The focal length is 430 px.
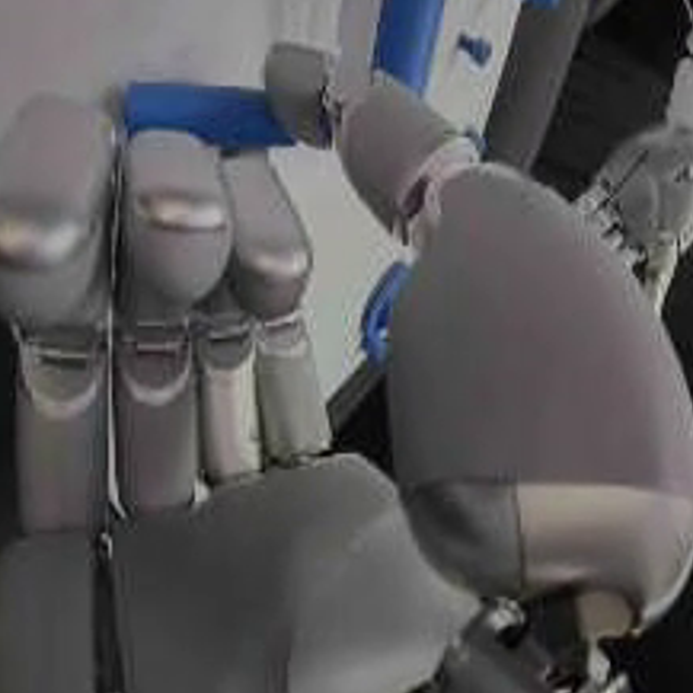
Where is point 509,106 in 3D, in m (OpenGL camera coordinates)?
(0.177, 0.197, -0.405)

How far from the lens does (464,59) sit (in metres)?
0.25

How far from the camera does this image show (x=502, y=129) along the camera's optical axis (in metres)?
0.42

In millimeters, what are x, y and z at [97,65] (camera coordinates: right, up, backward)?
(-65, 55, -88)

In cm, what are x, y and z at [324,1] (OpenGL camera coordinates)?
(-0.8, 10.1, -13.5)

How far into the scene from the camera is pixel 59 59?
79mm

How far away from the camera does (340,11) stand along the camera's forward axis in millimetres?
143

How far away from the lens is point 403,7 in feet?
0.44

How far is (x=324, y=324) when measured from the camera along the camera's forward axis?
0.964ft

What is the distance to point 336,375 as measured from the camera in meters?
0.38

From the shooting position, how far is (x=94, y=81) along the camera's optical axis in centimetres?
9.0

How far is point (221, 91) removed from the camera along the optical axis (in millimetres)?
109
